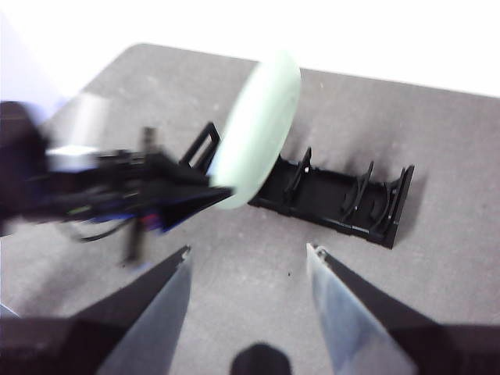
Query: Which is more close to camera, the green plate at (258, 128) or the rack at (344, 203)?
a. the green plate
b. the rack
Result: a.
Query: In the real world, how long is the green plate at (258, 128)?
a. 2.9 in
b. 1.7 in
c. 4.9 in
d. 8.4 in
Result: d.
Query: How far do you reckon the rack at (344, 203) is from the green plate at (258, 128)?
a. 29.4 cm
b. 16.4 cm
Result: a.
